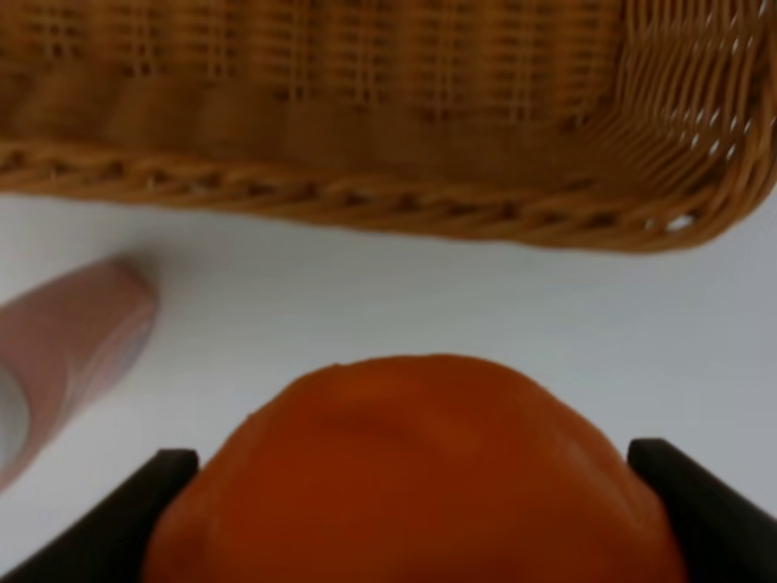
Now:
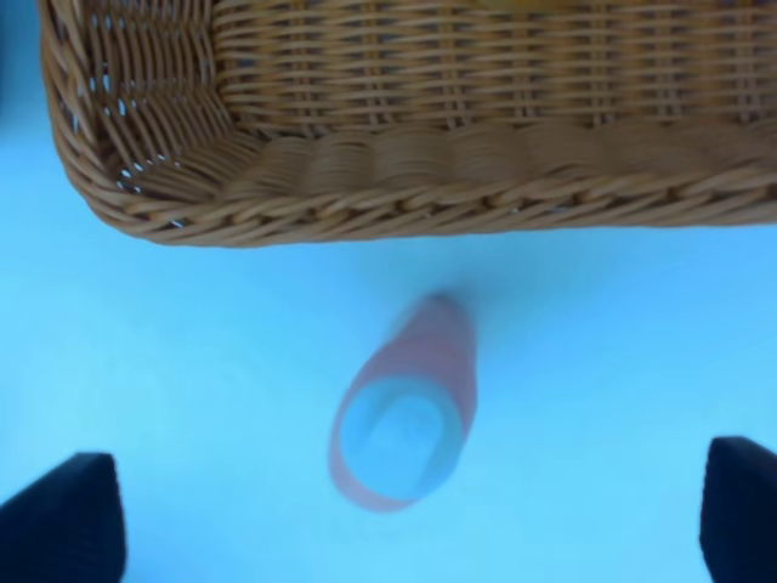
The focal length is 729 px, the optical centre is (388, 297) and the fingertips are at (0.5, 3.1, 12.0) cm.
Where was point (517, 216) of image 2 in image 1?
[154, 190]
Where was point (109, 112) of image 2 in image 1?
out of view
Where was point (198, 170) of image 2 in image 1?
out of view
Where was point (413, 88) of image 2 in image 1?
[98, 21]
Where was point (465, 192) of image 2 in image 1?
[91, 154]
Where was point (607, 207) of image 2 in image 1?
[249, 193]
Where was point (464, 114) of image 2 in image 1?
[152, 61]
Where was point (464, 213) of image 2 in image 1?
[93, 177]
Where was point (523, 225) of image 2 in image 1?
[164, 201]
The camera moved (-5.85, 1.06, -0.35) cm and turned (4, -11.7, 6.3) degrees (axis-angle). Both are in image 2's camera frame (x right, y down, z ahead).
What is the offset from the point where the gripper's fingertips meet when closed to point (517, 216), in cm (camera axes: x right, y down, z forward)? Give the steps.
In image 1: (154, 190)
Lens distortion: small
Corrected for the turn = (154, 190) rotated by (-4, 11.7, -6.3) degrees = (304, 262)
Parallax in x = 304 - 517 = -213 px
Pixels from centre = 304 - 388 = -84 px
Depth = (focal length · move right - pixels from centre · move ahead) / parallax = (729 · (-5.85) - (-84) · (-0.35)) / (-213) = (-4264.65 - 29.4) / (-213) = -4294.05 / (-213) = 20.2 cm
Right of the camera = (x - centre x) · depth / focal length = (517 - 388) · 20.2 / 729 = 3.6 cm
Down from the camera = (y - centre y) · depth / focal length = (216 - 297) · 20.2 / 729 = -2.2 cm
Offset = (right, down, depth) - fingertips = (3.6, -2.2, 20.2) - (0.5, 3.1, 12.0) = (3.1, -5.3, 8.2) cm
Would closing now pinch that exact spot? no
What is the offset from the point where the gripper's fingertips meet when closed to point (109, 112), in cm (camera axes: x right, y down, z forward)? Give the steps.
In image 1: out of view, so can't triangulate
Depth ≈ 21.9 cm
Right of the camera = (x - centre x) · depth / focal length = (109 - 388) · 21.9 / 729 = -8.4 cm
Down from the camera = (y - centre y) · depth / focal length = (112 - 297) · 21.9 / 729 = -5.6 cm
Offset = (right, down, depth) - fingertips = (-8.4, -5.6, 21.9) - (0.5, 3.1, 12.0) = (-8.9, -8.7, 9.9) cm
Would closing now pinch that exact spot? no
